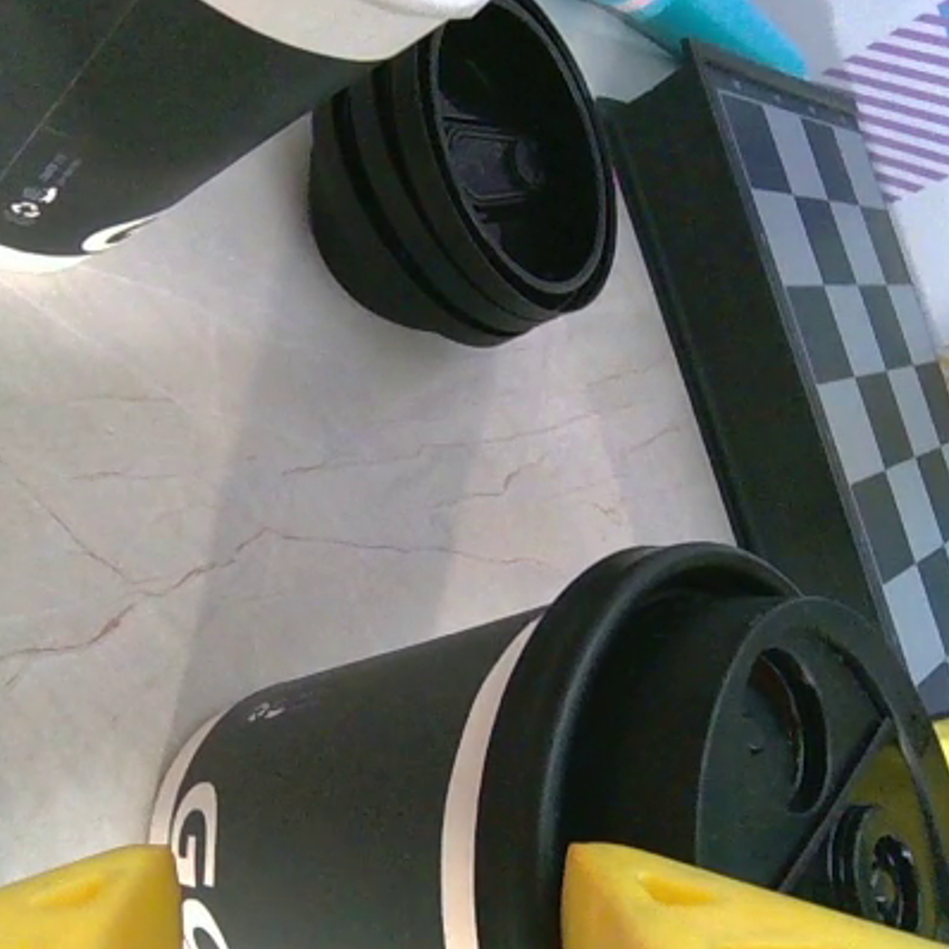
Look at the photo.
Q: Suppose the cup located at (377, 835) and the lid located at (735, 754) swapped spots. In the image, which side of the cup located at (377, 835) would the lid located at (735, 754) then be on: right or left?
A: Left.
Q: A gripper sweeps horizontally across the image from the left edge to the right edge. Which does it pass first, the cup located at (377, 835) or the lid located at (735, 754)?
A: The cup.
